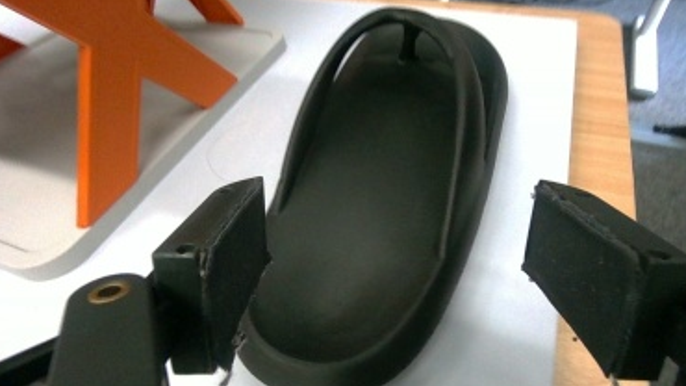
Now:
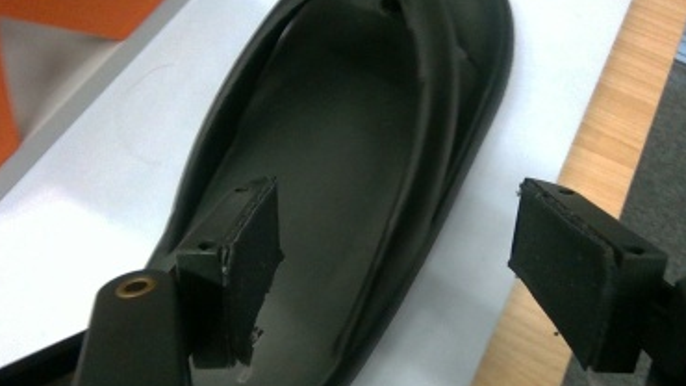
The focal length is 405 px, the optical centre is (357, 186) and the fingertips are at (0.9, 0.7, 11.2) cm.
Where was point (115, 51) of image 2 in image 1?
[205, 115]
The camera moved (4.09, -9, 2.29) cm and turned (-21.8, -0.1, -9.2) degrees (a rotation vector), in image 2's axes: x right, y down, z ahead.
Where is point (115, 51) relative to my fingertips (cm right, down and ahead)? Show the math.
In image 1: (205, 115)
Lens distortion: small
With the camera's turn undone = (205, 115) rotated by (21.8, 0.1, 9.2) degrees = (209, -94)
Shift in y = -94 - 51 = -145 px
Pixels from centre = -94 - 186 = -280 px
Depth = (focal length × move down - pixels from centre × move ahead) / shift = (405 × (-9) - (-280) × 2.29) / (-145) = (-3645 - (-641.2)) / (-145) = -3003.8 / (-145) = 20.7 cm
Right of the camera ≈ -12.5 cm
Down from the camera ≈ -7.0 cm
From the fingertips = (right, down, depth) - fingertips = (-12.5, -7.0, 20.7) - (0.9, 0.7, 11.2) = (-13.4, -7.7, 9.5) cm
Is that point where the fingertips would close? no
